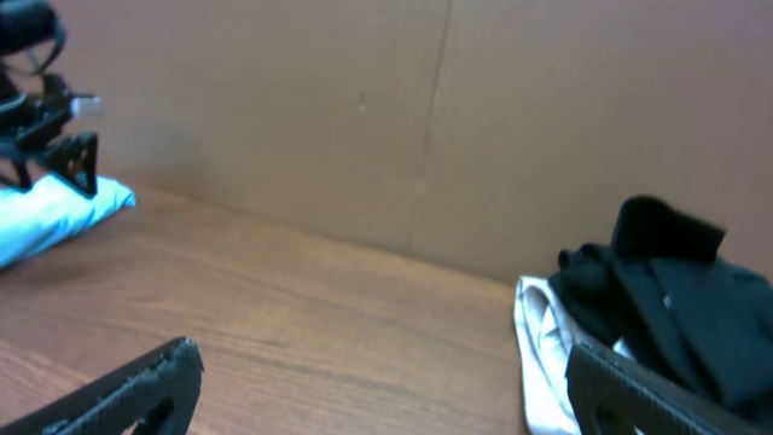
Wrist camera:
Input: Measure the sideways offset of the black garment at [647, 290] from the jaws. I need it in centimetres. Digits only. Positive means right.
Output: +23.6
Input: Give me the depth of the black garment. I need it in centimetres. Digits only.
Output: 34.9
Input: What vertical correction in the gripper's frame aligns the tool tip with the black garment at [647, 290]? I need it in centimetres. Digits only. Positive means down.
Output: +13.5
